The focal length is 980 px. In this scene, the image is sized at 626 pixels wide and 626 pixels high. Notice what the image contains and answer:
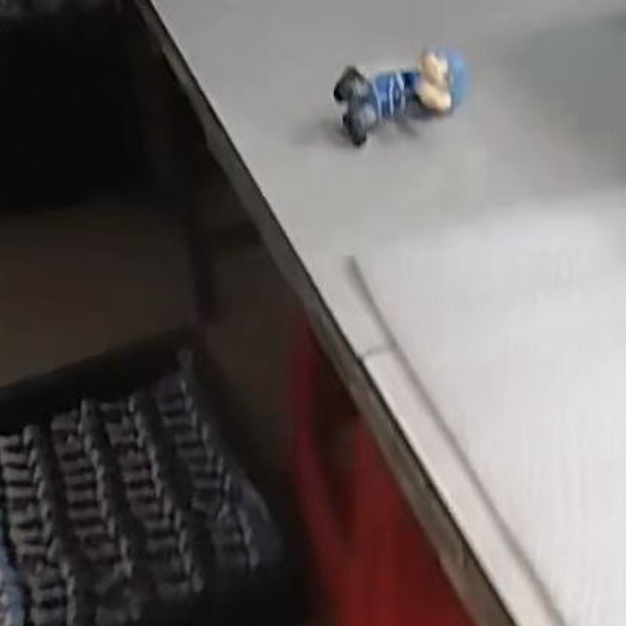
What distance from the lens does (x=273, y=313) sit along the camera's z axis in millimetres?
1484

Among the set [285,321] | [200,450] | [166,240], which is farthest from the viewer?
[166,240]

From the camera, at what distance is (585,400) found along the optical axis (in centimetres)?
29.5

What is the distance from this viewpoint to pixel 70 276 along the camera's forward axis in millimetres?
1711

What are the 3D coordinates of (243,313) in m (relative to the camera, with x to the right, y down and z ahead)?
(-0.104, 0.000, 1.502)

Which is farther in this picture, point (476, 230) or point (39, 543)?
point (39, 543)

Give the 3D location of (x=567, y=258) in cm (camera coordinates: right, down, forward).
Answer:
(8.9, -1.9, 33.6)

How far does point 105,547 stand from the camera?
110.0 centimetres

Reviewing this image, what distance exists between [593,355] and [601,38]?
0.25 metres

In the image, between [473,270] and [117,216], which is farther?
[117,216]

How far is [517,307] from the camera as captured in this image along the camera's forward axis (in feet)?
1.05

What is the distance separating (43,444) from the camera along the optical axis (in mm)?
1214

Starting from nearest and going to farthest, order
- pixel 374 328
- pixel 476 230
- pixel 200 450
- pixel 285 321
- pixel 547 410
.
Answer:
pixel 547 410, pixel 374 328, pixel 476 230, pixel 200 450, pixel 285 321

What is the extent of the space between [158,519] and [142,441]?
0.400 ft

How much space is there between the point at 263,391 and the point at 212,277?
20.9 cm

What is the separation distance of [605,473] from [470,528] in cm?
4.2

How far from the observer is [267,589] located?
989mm

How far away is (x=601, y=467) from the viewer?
27.8 cm

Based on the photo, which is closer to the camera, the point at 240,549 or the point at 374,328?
the point at 374,328

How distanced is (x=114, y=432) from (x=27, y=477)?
0.11 meters

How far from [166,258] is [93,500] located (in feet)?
1.89

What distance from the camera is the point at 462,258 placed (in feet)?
1.13

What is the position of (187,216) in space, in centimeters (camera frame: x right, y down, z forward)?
(-21.0, -16.2, 164.6)
